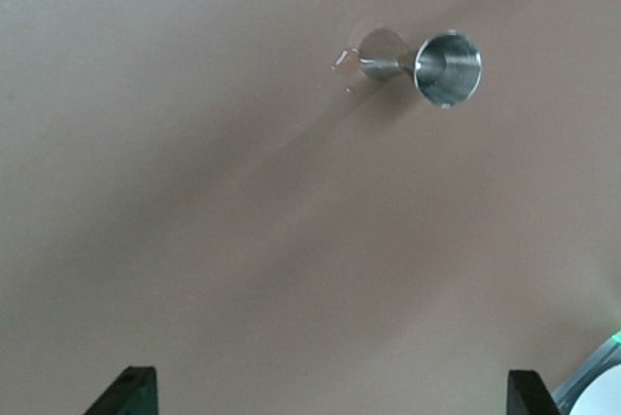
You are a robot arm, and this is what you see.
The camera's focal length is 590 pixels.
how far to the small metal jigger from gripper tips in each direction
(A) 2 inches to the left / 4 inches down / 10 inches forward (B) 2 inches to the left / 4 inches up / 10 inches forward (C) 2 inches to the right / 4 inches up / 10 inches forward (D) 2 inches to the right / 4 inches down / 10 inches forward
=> (C) 2 inches to the right / 4 inches up / 10 inches forward
